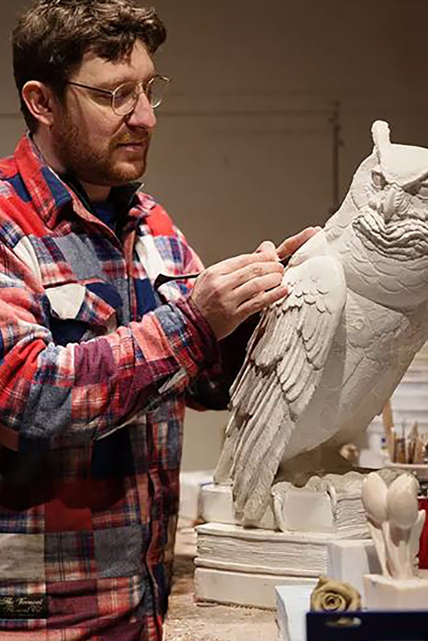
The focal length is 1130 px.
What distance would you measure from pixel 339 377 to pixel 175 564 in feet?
2.28

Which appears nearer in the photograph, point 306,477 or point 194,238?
point 306,477

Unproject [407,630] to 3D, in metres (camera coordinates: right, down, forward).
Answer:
(0.23, 0.37, 1.33)

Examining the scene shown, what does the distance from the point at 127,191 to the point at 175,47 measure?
4.53 ft

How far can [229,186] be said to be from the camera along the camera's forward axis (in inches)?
146

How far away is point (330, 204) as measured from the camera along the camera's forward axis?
3628 millimetres

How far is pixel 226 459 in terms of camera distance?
86.3 inches

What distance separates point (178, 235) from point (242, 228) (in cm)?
128

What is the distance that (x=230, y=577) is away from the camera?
6.73ft

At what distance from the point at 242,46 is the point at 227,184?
442 mm

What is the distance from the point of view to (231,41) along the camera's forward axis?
3611 millimetres

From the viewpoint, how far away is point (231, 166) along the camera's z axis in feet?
12.1

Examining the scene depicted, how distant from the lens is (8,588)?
2.01 meters

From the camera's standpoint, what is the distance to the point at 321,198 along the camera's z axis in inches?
143

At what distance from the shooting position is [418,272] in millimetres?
1935

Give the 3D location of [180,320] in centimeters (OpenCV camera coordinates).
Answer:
(-6, 0, 194)

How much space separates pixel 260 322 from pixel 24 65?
0.69 meters

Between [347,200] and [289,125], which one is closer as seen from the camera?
[347,200]

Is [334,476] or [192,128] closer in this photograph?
[334,476]

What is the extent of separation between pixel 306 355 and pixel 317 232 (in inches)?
11.8

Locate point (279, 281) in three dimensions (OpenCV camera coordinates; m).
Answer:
(0.12, -0.07, 2.03)
